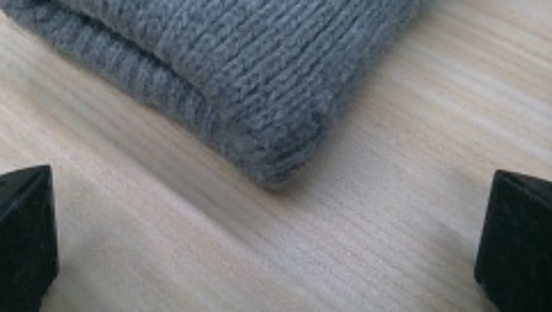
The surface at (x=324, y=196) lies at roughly 112 millimetres from the camera.
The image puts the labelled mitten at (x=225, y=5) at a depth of 96 millimetres.
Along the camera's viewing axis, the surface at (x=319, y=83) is 98 millimetres out.
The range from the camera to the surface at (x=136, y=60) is 107 millimetres.
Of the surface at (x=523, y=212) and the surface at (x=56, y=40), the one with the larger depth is the surface at (x=56, y=40).
